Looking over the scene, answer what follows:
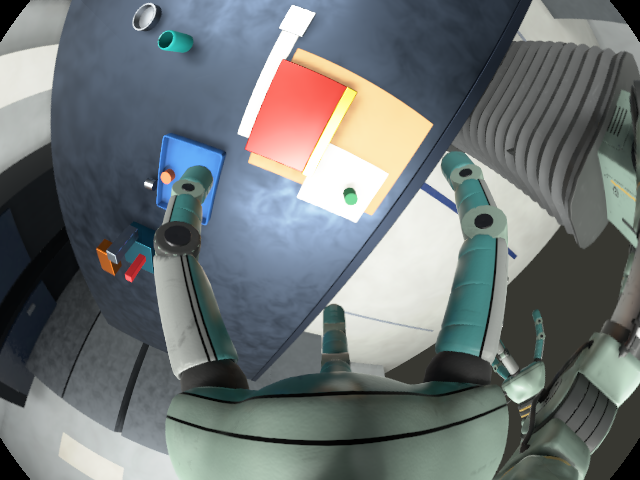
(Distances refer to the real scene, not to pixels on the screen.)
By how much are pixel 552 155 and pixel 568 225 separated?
0.191 m

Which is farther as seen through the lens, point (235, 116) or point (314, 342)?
point (314, 342)

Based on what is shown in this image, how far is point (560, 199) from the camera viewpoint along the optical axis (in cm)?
24.6

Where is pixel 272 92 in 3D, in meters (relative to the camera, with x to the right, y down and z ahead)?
(-0.066, -0.206, 0.265)

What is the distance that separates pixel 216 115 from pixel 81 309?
2227mm

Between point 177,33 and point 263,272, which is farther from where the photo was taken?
point 263,272

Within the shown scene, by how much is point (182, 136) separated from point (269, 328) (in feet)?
1.901

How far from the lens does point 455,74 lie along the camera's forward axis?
0.815 ft

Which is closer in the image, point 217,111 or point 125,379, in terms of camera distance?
point 217,111

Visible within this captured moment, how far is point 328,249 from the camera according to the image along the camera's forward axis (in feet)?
1.526

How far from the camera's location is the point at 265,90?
275mm

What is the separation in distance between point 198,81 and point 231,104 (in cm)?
7.3

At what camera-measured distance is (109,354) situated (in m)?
1.062

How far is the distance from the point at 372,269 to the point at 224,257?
4.399 feet

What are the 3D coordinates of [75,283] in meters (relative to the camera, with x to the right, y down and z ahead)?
(-2.290, 0.407, 1.196)

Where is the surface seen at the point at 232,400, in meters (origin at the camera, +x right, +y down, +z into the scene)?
(-0.018, 0.032, 0.035)

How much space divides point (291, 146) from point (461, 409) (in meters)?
0.343

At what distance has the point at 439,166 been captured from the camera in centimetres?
115.9

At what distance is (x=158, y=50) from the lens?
0.683 ft

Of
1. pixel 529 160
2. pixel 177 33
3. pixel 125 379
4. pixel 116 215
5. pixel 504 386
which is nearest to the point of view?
pixel 177 33

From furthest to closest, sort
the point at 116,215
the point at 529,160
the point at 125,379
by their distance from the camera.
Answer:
1. the point at 125,379
2. the point at 116,215
3. the point at 529,160

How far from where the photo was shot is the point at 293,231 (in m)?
0.437

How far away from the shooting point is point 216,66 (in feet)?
0.809
